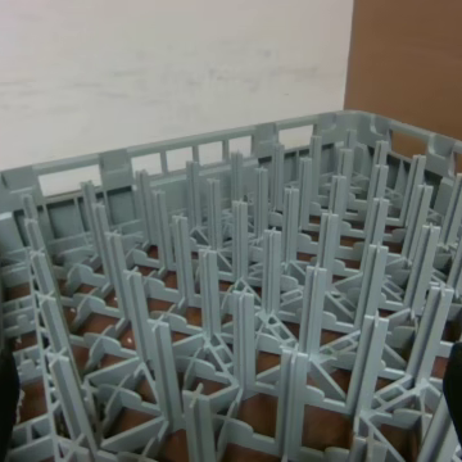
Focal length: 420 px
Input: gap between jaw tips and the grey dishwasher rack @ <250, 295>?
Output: 151 mm
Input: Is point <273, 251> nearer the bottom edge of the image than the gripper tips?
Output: no
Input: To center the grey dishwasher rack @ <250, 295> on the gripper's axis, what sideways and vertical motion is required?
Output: 9 mm to the right; 66 mm down
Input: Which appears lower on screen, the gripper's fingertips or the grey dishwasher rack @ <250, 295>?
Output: the gripper's fingertips
